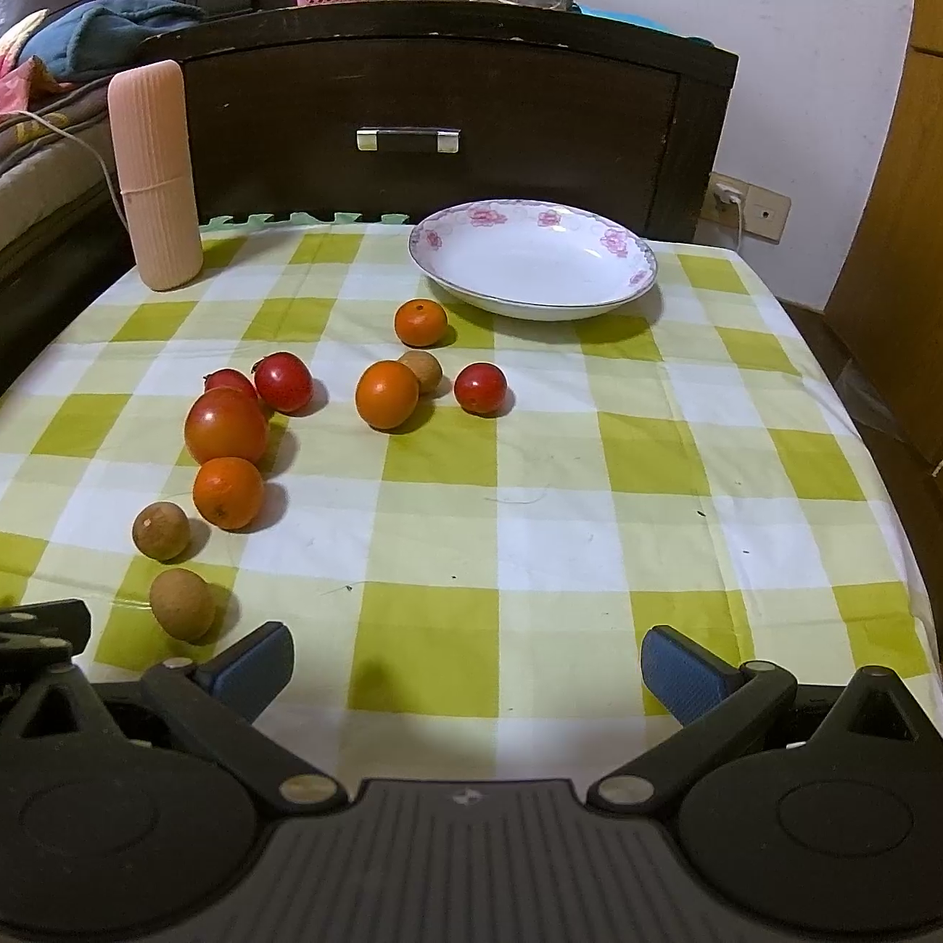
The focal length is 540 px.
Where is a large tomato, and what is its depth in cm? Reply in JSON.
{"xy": [225, 423], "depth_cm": 23.1}
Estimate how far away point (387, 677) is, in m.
0.20
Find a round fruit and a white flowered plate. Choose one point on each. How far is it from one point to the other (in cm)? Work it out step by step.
Round fruit: at (386, 387), depth: about 26.9 cm
White flowered plate: at (535, 260), depth: about 40.5 cm
Offset across the image: about 16.9 cm
Depth offset = 40.5 - 26.9 = 13.6 cm
Total distance = sqrt(offset across the image^2 + depth offset^2) = sqrt(16.9^2 + 13.6^2) = 21.7 cm
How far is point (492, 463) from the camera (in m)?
0.27
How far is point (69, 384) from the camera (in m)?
0.29
